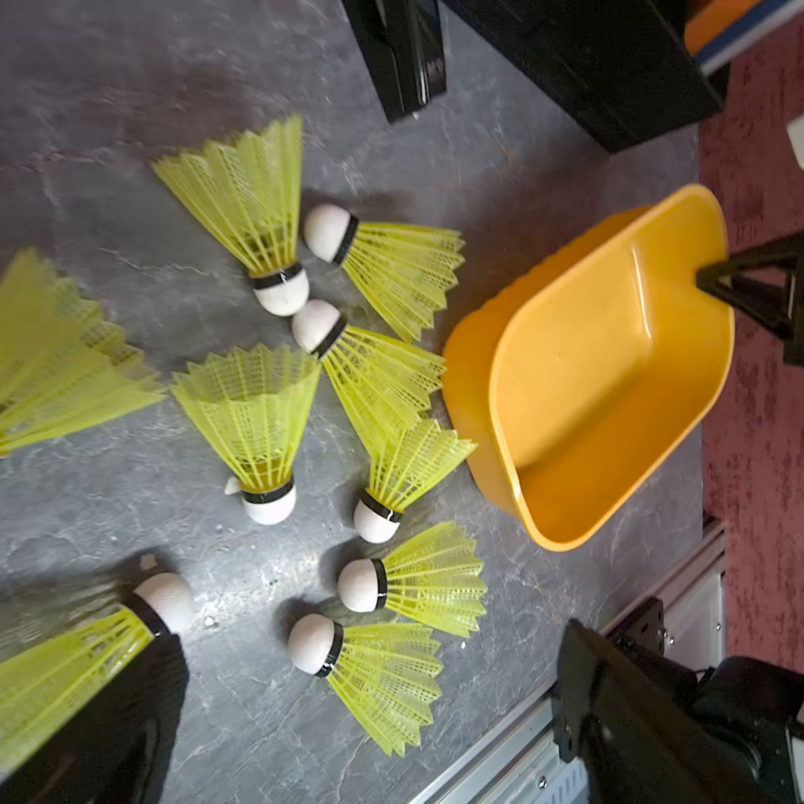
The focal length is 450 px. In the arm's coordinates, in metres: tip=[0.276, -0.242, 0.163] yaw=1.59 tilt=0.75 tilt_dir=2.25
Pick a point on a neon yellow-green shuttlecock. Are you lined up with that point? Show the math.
Neon yellow-green shuttlecock: pixel (426, 584)
Going straight down, the gripper lands at: (187, 503)
Error right in the picture ≈ 0.120 m
Error up in the picture ≈ -0.055 m
Picture right, in the arm's axes = (cos(yaw), sin(yaw)) = (cos(1.59), sin(1.59)) = (-0.019, 1.000)
Picture up, in the arm's axes = (-sin(yaw), cos(yaw)) = (-1.000, -0.019)
Move = error right * picture right + error up * picture up = 0.120 * (-0.019, 1.000) + (-0.055) * (-1.000, -0.019) = (0.053, 0.121) m
New position = tip + move = (0.276, -0.242) + (0.053, 0.121) = (0.329, -0.121) m
Distance to move = sqrt(0.053^2 + 0.121^2) = 0.132 m
Lined up (within 0.02 m)? 0.132 >= 0.02, so no
